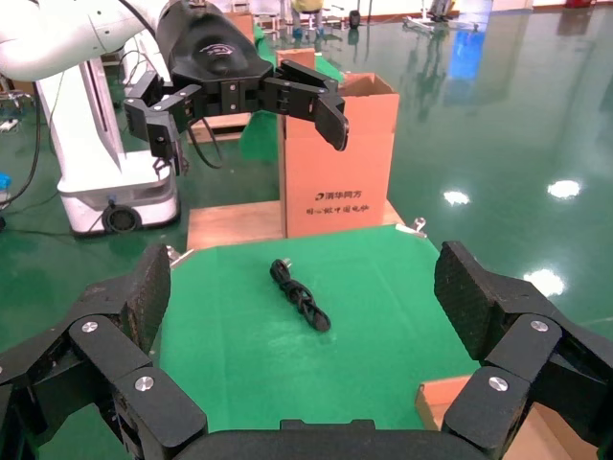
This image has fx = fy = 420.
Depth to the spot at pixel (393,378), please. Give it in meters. 0.679 m
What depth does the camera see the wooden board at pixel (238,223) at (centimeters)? 242.8 cm
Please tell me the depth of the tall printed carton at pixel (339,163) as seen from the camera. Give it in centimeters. 166.0 cm
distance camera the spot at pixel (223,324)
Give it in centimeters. 77.1 cm
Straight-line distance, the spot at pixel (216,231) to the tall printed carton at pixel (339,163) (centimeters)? 98.9 cm
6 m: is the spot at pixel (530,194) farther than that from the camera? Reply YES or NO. NO
